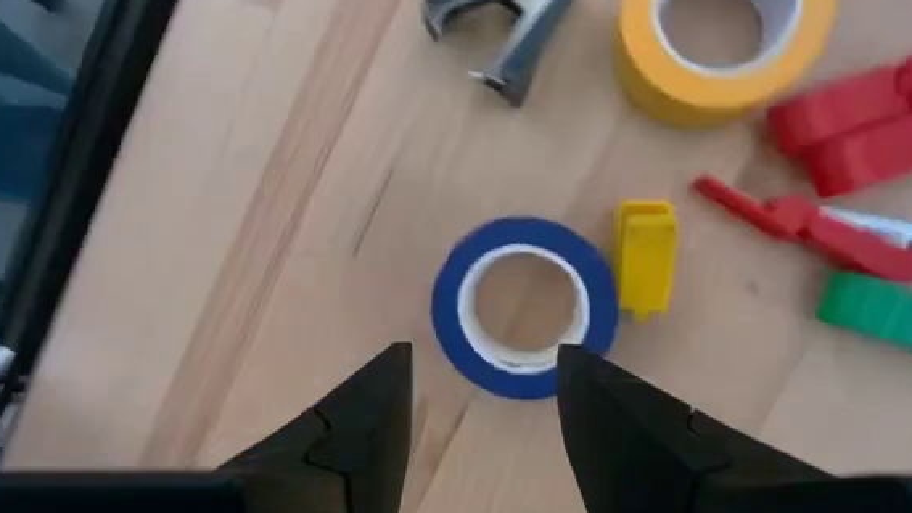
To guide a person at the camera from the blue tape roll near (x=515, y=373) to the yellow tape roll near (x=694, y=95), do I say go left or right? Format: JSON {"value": "right"}
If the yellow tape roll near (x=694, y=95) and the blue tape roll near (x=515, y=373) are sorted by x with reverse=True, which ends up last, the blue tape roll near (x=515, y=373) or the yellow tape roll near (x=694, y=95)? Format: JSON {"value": "the blue tape roll"}
